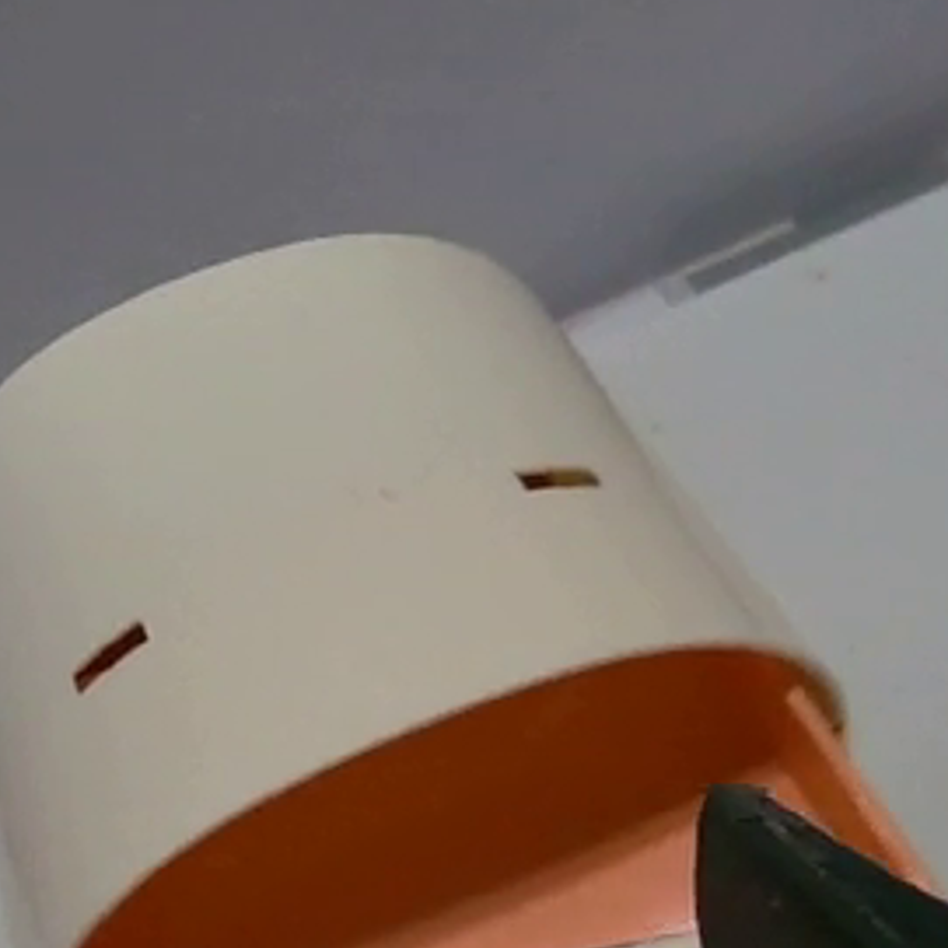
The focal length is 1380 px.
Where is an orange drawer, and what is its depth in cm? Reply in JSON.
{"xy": [281, 918], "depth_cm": 33.7}
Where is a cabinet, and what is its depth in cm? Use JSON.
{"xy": [316, 540], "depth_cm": 31.4}
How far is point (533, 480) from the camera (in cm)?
32.7
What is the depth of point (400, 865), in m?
0.342
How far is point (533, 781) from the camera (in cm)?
34.0
